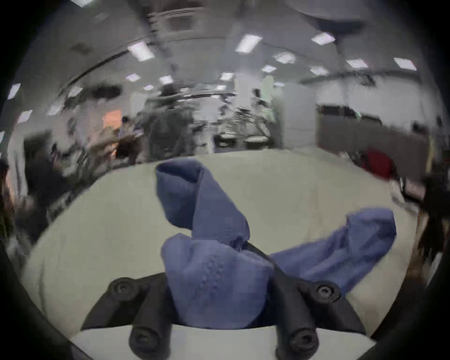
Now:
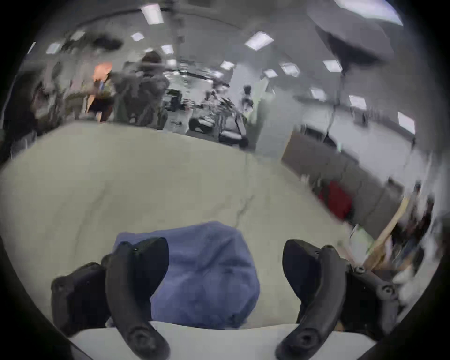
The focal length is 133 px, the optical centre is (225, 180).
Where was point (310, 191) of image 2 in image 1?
[353, 164]
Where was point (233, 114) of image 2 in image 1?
[251, 119]
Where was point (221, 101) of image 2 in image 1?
[237, 111]
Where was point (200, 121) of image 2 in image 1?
[222, 136]
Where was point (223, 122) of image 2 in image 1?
[244, 130]
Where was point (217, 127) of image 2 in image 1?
[240, 136]
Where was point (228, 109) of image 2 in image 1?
[245, 116]
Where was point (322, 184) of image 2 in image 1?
[360, 154]
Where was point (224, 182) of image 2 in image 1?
[287, 180]
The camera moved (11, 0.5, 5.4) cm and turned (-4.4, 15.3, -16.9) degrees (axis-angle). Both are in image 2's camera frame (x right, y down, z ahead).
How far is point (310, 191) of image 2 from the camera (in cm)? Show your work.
Same point in image 1: (353, 164)
Lens distortion: too large to triangulate
Depth by eye ≈ 83.3 cm
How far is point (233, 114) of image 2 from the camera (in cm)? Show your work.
Same point in image 1: (251, 119)
Lens distortion: too large to triangulate
Depth by eye ≈ 301.3 cm
